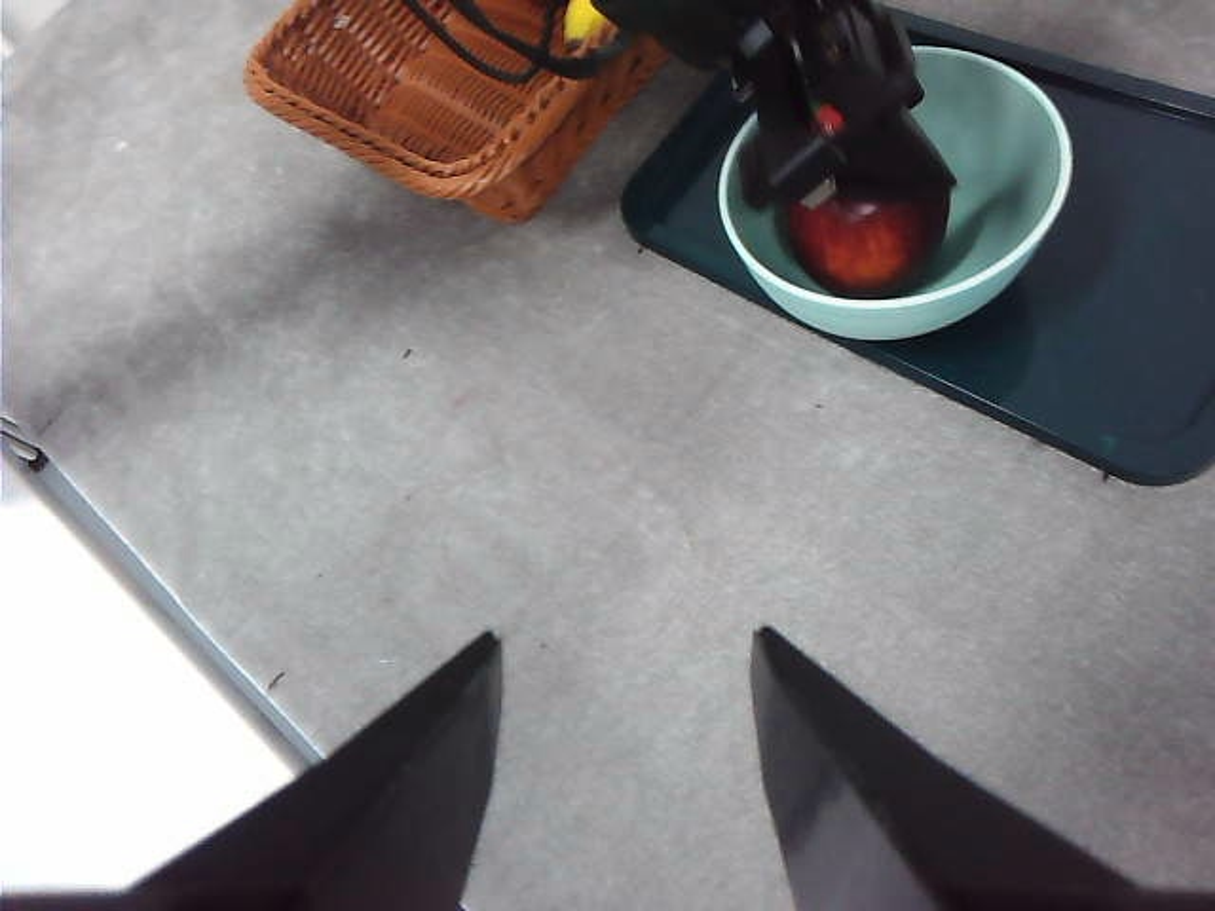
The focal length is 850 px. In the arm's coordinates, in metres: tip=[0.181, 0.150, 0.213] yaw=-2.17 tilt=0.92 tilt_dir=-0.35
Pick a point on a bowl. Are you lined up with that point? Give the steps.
Bowl: at (1007, 154)
Where the gripper would land if it went straight down: (802, 816)
Gap right in the picture ≈ 0.104 m
Gap up in the picture ≈ 0.225 m
Picture right, in the arm's axes = (cos(yaw), sin(yaw)) = (cos(-2.17), sin(-2.17)) = (-0.564, -0.826)
Picture up, in the arm's axes = (-sin(yaw), cos(yaw)) = (0.826, -0.564)
Move = gap right × picture right + gap up × picture up = 0.104 × (-0.564, -0.826) + 0.225 × (0.826, -0.564) = (0.127, -0.213) m
Target = tip + move = (0.181, 0.150) + (0.127, -0.213) = (0.308, -0.063) m
Distance to move = √(0.127² + (-0.213)²) = 0.248 m
Lined up (within 0.02 m)? 0.248 ≥ 0.02, so no
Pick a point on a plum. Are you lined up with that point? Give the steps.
Plum: at (864, 236)
Where the gripper would land if it went straight down: (802, 816)
Gap right in the picture ≈ 0.048 m
Gap up in the picture ≈ 0.183 m
Picture right, in the arm's axes = (cos(yaw), sin(yaw)) = (cos(-2.17), sin(-2.17)) = (-0.564, -0.826)
Picture up, in the arm's axes = (-sin(yaw), cos(yaw)) = (0.826, -0.564)
Move = gap right × picture right + gap up × picture up = 0.048 × (-0.564, -0.826) + 0.183 × (0.826, -0.564) = (0.124, -0.143) m
Target = tip + move = (0.181, 0.150) + (0.124, -0.143) = (0.305, 0.007) m
Distance to move = √(0.124² + (-0.143)²) = 0.189 m
Lined up (within 0.02 m)? 0.189 ≥ 0.02, so no
